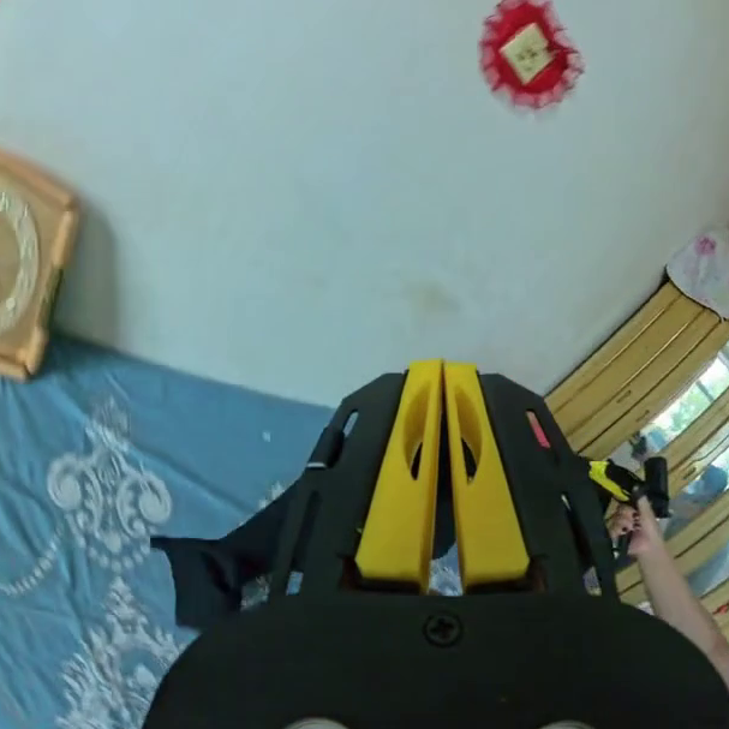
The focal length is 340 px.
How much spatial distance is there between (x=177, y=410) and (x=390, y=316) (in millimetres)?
660

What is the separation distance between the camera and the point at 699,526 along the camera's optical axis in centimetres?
103.6

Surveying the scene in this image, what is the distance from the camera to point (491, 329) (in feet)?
4.105

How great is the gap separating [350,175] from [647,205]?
4.255 feet

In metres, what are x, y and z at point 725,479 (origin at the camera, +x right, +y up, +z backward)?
(1.849, -0.615, -1.003)

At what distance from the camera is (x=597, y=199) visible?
92.1cm

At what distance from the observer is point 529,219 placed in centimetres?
91.4

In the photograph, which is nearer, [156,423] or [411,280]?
[156,423]

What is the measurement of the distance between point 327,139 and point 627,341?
192.7cm

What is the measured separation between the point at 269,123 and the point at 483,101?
47.7cm

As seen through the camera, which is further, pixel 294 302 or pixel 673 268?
pixel 673 268

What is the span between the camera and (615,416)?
153.7cm

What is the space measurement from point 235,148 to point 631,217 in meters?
1.447

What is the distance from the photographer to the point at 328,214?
748mm

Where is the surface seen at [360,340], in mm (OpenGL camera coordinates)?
(-13, 76, -1063)

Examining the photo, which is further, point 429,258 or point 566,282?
point 566,282

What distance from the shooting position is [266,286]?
83.0 centimetres

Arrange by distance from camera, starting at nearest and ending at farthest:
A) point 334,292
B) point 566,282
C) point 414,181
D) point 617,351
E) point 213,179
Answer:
point 213,179, point 414,181, point 334,292, point 566,282, point 617,351

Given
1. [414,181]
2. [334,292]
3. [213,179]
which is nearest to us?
[213,179]

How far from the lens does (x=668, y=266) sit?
141.3 centimetres

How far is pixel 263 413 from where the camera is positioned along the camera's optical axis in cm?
100.8

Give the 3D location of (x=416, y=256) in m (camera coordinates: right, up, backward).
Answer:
(0.135, 0.301, -0.904)

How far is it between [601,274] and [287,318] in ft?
4.402
